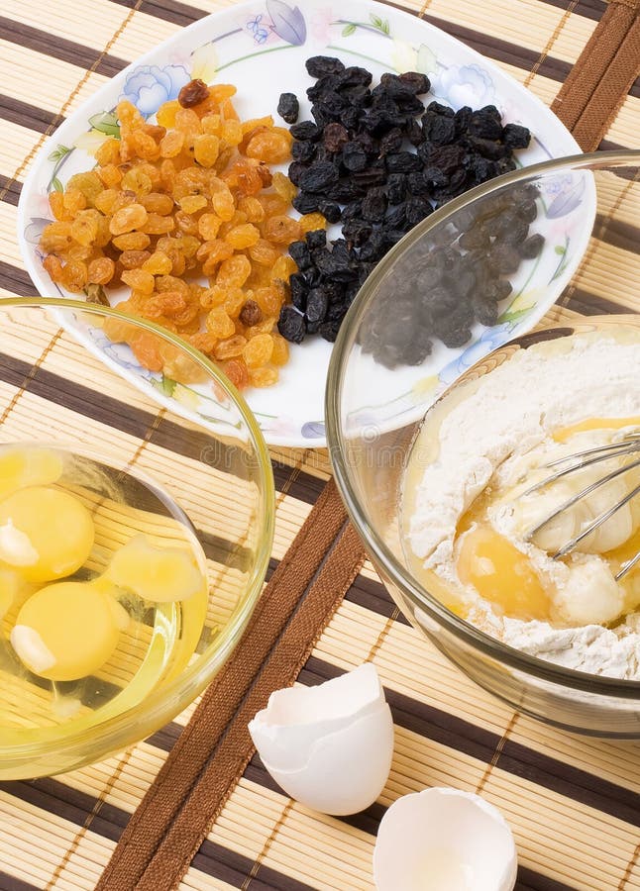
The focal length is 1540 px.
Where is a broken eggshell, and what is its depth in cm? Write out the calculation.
Location: (328, 742)
Edge pixels: (282, 787), (381, 690)
Size in pixels = √((381 − 282)² + (787 − 690)²) = 139 px
True size ≈ 4.4 cm
Distance from the camera = focal length × true size ÷ size in pixels = 1540 × 4.4 ÷ 139 = 48.7 cm
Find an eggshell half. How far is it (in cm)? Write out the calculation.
Location: (313, 716)
Edge pixels: (256, 747), (378, 678)
Size in pixels = √((378 − 256)² + (747 − 678)²) = 140 px
True size ≈ 4.5 cm
Distance from the camera = focal length × true size ÷ size in pixels = 1540 × 4.5 ÷ 140 = 49.5 cm
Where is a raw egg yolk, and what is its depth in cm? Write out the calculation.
Location: (65, 631)
Edge pixels: (18, 654), (113, 609)
Size in pixels = √((113 − 18)² + (654 − 609)²) = 105 px
True size ≈ 3.5 cm
Distance from the camera = focal length × true size ÷ size in pixels = 1540 × 3.5 ÷ 105 = 51.3 cm
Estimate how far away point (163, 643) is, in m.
0.516
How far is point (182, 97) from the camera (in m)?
0.604
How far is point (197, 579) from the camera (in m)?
0.520
